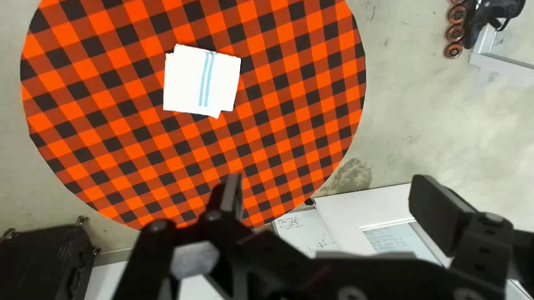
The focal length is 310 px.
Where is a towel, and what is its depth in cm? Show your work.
Location: (201, 70)
Endpoints: (164, 76), (236, 87)
Size in pixels = √((236 - 164)² + (87 - 76)²) = 73 px
True size ≈ 18.0 cm
Depth = focal length × true size / size in pixels = 310 × 18.0 / 73 = 76.4 cm
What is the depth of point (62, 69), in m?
0.706
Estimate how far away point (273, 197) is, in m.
1.037
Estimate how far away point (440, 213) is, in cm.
13.4
